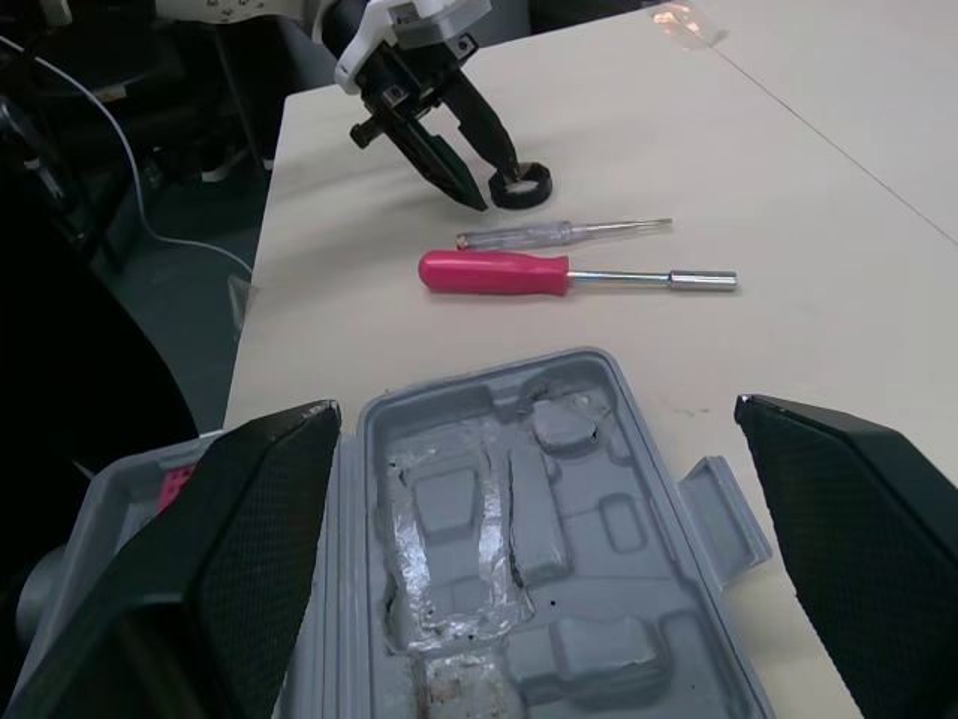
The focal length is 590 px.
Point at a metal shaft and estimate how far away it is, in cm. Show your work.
Position in the image: (693, 280)
Edge pixels: (569, 277), (737, 282)
Apparent span = √((737 - 569)² + (282 - 277)²) = 168 px
Real span ≈ 8.9 cm
Distance from the camera = focal length · real span / apparent span = 590 · 8.9 / 168 = 31.3 cm
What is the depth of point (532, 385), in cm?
27.5
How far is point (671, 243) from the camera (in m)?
0.353
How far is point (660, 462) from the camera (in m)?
0.233
